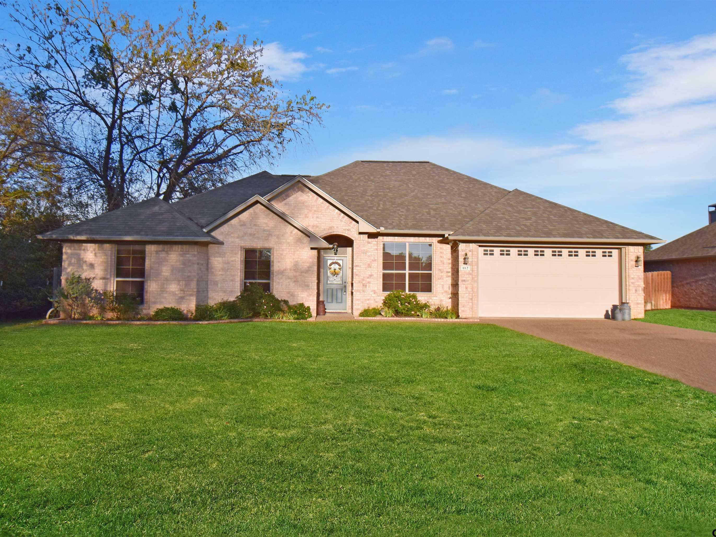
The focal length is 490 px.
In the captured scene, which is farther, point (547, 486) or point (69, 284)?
point (69, 284)

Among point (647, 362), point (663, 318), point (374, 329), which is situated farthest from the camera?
point (663, 318)

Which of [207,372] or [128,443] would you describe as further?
[207,372]

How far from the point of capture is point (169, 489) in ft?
12.7

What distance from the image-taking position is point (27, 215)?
20142 mm

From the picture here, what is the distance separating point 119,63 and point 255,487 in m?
25.0

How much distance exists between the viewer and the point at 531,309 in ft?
61.0

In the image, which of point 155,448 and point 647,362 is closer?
point 155,448

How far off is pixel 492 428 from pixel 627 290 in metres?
15.7

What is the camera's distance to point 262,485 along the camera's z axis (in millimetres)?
3982

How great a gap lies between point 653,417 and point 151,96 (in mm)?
25145

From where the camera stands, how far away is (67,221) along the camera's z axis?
21.9 meters

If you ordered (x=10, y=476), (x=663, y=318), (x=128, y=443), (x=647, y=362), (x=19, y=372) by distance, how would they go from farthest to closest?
(x=663, y=318) > (x=647, y=362) > (x=19, y=372) > (x=128, y=443) > (x=10, y=476)

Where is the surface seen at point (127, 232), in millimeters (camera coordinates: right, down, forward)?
(-7622, -1179, 15960)

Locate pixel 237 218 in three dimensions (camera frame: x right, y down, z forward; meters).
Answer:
(-4.27, -1.75, 17.15)

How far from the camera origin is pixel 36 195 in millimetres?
21262

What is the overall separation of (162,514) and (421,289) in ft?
52.1

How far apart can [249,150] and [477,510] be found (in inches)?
975

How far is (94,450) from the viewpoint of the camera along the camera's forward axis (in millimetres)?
4650

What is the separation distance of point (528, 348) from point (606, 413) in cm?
458

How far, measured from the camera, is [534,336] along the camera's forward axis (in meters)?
12.8

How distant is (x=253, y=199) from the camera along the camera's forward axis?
55.5ft

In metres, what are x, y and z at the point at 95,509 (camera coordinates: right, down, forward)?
(-1.93, 1.77, 3.55)
